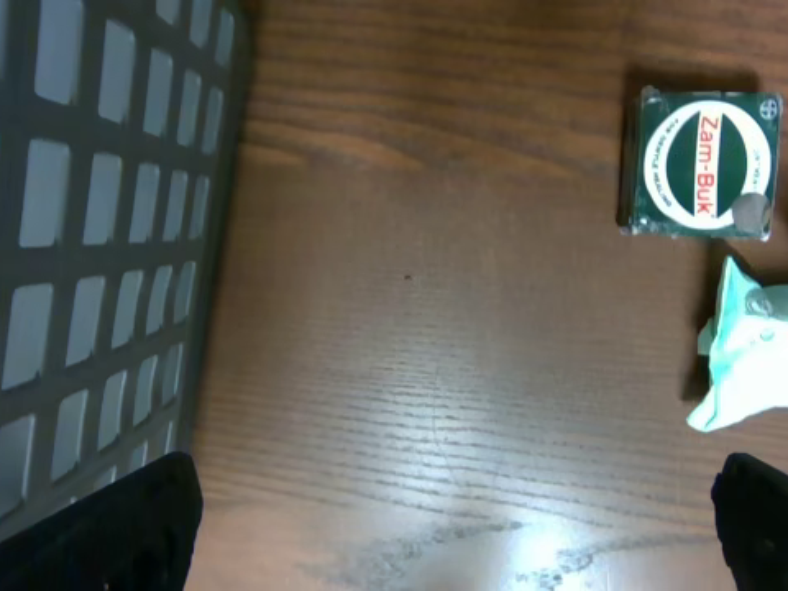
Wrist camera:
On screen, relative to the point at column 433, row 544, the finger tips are higher.
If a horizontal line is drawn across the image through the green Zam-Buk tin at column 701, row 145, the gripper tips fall below it.
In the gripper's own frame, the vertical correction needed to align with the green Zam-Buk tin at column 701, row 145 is 3.0 centimeters up.
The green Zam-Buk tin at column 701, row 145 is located 20.2 centimeters from the end effector's fingertips.
